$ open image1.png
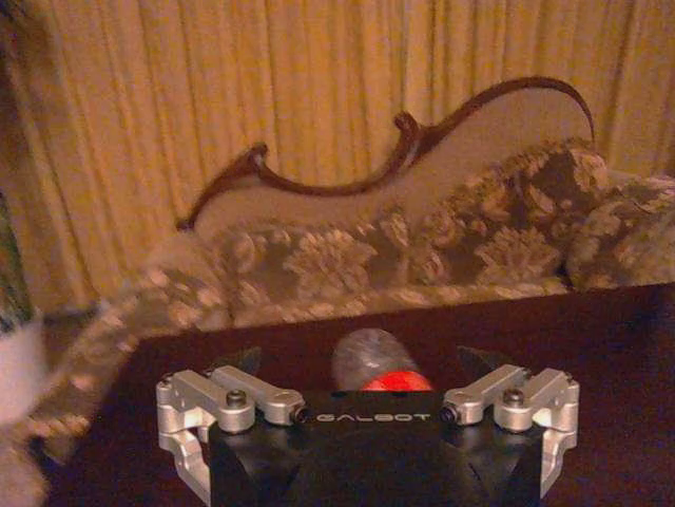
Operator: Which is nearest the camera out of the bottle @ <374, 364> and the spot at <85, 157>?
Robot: the bottle @ <374, 364>
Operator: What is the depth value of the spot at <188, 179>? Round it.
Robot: roughly 2.1 m
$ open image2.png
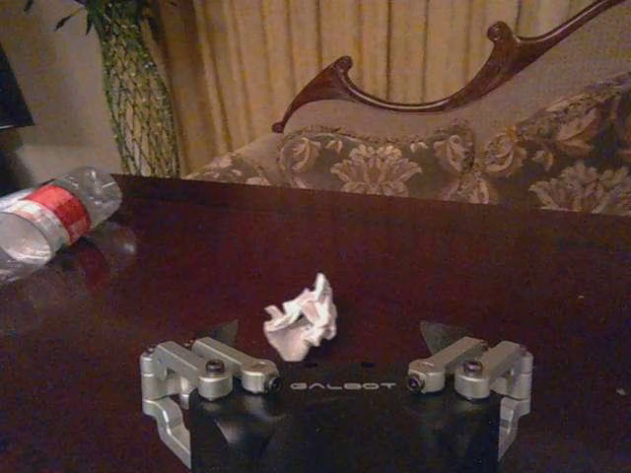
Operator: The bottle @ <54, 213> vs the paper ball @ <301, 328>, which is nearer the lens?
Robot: the paper ball
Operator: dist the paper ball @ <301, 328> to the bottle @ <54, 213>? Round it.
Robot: roughly 0.3 m
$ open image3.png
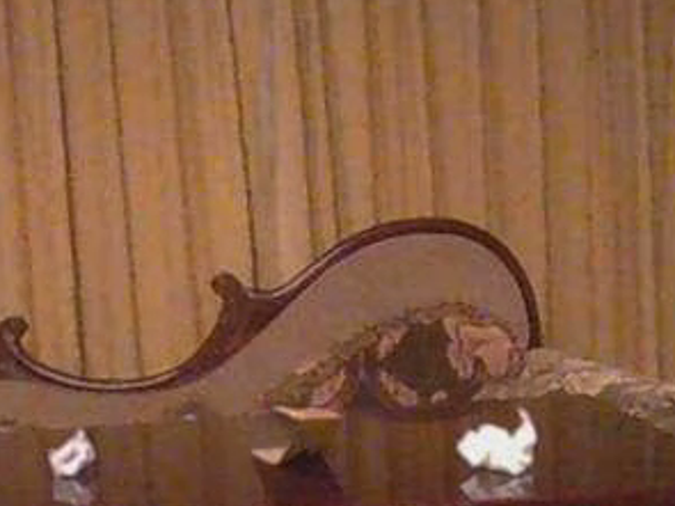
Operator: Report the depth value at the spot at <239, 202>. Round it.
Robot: roughly 2.8 m
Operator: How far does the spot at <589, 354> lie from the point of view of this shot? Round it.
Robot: roughly 3.0 m
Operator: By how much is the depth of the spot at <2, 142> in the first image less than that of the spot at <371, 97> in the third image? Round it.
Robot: 1.0 m
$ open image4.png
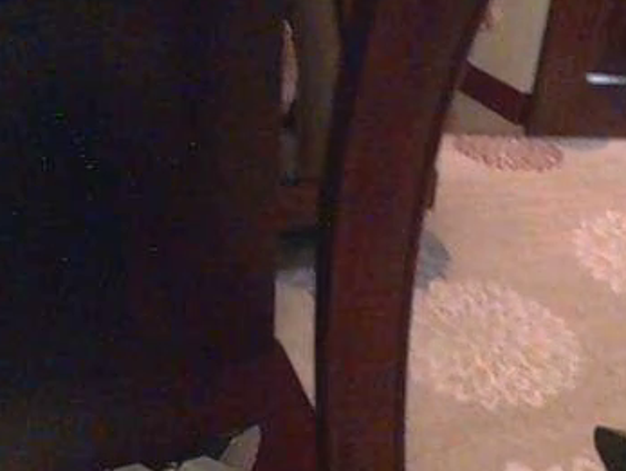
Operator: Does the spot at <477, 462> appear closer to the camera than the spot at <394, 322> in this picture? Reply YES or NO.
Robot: NO
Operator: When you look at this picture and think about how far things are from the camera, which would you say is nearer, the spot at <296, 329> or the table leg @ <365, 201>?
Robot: the table leg @ <365, 201>
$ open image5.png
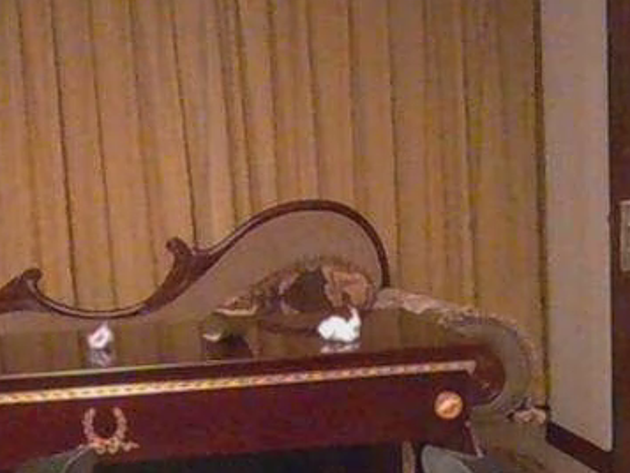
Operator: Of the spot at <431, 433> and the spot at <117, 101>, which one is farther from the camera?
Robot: the spot at <117, 101>
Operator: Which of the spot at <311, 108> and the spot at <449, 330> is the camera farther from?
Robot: the spot at <311, 108>
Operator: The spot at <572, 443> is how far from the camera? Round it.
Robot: roughly 2.8 m
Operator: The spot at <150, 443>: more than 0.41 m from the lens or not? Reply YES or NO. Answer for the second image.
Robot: NO
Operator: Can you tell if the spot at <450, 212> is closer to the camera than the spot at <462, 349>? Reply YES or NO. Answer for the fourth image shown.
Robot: NO
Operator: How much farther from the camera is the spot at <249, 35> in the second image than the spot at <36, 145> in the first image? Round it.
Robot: 0.3 m
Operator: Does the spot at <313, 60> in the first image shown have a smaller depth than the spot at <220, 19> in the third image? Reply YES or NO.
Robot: YES
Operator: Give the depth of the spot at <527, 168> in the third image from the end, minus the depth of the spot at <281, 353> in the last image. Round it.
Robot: 1.9 m
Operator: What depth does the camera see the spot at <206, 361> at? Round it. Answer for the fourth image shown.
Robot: roughly 0.9 m
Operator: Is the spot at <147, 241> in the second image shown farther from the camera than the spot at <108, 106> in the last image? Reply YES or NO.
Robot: NO
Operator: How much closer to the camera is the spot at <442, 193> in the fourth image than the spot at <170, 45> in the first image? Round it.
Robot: 0.3 m
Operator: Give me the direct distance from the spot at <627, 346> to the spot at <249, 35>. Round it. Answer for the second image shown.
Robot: roughly 2.3 m
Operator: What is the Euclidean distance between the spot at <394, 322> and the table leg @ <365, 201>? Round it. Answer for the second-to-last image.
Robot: roughly 0.1 m
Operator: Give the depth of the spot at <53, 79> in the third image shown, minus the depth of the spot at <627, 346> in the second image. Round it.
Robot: 2.6 m
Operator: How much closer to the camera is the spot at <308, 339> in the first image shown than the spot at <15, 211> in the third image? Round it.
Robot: 2.3 m
